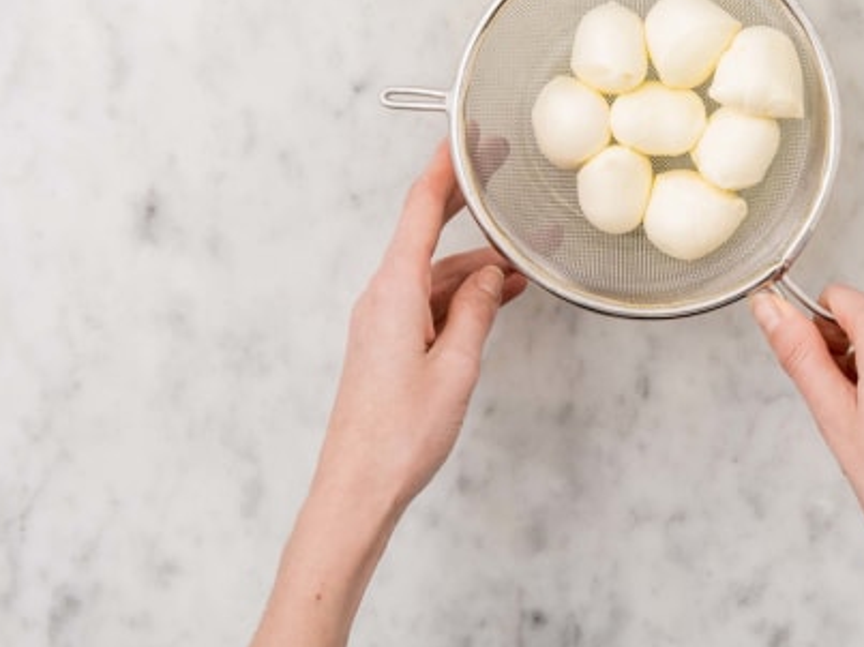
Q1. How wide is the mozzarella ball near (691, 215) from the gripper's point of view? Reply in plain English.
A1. The true width of the mozzarella ball near (691, 215) is 0.043 metres.

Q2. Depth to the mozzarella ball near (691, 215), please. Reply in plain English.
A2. Looking through the camera, the mozzarella ball near (691, 215) is about 0.878 metres away.

